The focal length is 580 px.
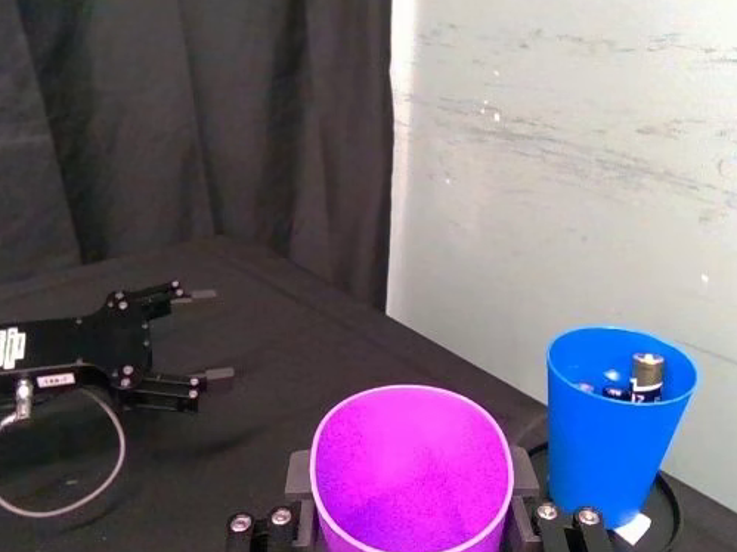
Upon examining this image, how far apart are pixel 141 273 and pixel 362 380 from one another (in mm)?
387

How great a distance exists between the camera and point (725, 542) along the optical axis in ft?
1.265

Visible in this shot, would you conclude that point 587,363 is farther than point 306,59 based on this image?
No

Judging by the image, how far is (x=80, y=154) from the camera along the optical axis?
0.758 metres

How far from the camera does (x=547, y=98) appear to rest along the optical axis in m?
0.770

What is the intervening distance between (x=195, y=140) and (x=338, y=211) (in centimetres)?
26.6

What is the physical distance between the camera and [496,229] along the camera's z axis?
0.895 m

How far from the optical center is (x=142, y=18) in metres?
0.743

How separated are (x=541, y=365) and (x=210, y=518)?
62.6 cm

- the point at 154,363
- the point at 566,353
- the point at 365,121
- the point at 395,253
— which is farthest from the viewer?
the point at 395,253

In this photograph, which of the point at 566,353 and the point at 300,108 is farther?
the point at 300,108

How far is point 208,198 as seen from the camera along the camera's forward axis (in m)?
0.886

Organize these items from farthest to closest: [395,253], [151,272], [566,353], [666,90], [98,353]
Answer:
1. [395,253]
2. [151,272]
3. [666,90]
4. [98,353]
5. [566,353]

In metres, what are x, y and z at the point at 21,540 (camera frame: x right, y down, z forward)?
(-0.232, 0.178, 0.382)

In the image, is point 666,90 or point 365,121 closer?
point 666,90

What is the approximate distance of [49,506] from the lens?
0.408 metres

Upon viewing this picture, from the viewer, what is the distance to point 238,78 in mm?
835

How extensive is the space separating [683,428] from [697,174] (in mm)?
327

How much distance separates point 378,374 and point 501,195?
1.363 ft

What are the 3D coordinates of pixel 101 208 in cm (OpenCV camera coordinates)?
(-37.2, -9.3, 80.4)

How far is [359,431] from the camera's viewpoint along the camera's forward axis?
16.4 cm

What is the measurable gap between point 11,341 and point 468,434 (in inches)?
13.14

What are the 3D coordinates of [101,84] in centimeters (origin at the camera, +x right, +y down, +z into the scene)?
(-34.5, -24.7, 74.6)
